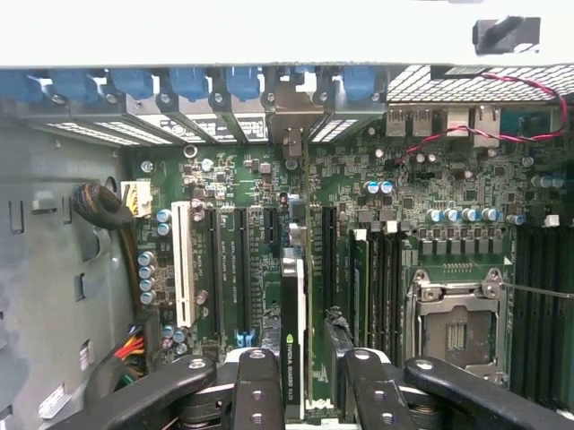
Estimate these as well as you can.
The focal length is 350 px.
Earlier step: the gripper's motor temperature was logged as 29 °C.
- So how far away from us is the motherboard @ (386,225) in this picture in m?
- 0.238 m
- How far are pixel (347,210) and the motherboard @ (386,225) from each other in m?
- 0.029 m
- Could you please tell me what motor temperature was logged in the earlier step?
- 29 °C
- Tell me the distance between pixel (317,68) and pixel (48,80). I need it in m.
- 0.100 m
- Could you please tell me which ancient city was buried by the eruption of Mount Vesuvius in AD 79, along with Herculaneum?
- Pompeii was buried by the eruption along with Herculaneum.
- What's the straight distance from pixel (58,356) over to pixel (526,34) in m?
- 0.227 m
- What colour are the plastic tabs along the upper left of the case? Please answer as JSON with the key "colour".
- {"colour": "blue"}
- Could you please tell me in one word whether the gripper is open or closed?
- Open
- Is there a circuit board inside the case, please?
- Yes, there is.
